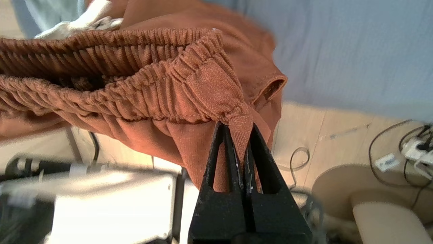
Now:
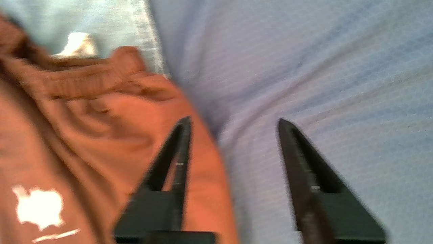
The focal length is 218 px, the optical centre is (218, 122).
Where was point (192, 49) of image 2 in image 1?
out of view
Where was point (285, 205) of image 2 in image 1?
out of view
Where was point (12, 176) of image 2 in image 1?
out of view
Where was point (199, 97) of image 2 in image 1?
out of view
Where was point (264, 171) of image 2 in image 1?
out of view
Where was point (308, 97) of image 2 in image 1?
out of view
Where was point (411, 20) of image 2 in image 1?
out of view
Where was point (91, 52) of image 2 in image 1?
out of view
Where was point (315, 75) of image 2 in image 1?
out of view
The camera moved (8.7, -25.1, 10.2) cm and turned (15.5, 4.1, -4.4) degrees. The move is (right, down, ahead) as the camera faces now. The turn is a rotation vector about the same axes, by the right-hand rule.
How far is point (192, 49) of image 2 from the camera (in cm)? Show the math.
Same point in image 1: out of view, so can't triangulate
Depth ≈ 27.0 cm
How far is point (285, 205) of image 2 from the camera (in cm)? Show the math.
Same point in image 1: out of view, so can't triangulate
Depth ≈ 27.6 cm
